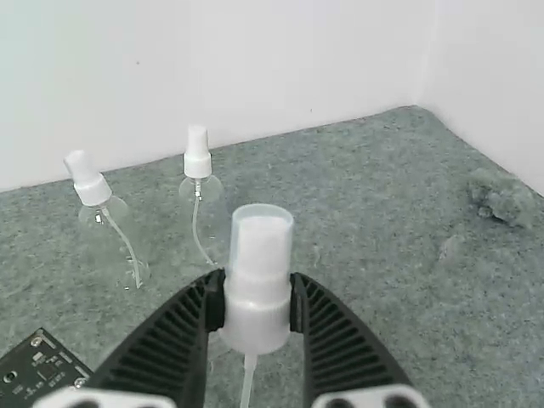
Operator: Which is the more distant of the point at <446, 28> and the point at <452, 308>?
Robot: The point at <446, 28>
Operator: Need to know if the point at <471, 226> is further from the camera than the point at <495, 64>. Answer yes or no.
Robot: No
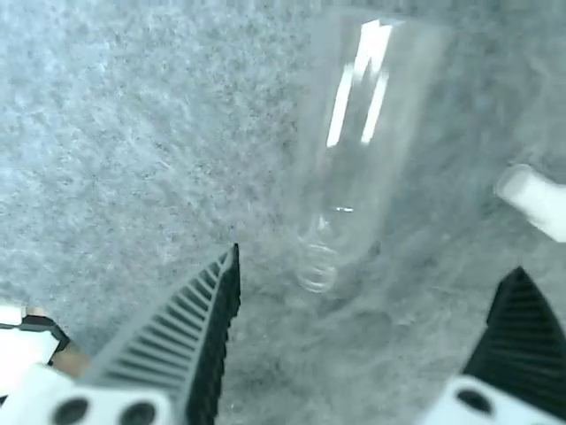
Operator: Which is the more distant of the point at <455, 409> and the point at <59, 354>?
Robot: The point at <59, 354>
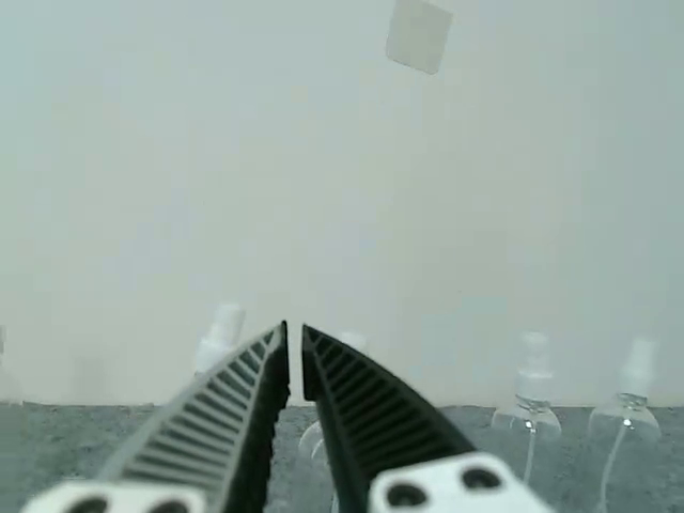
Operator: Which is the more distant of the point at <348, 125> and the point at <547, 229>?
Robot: The point at <547, 229>
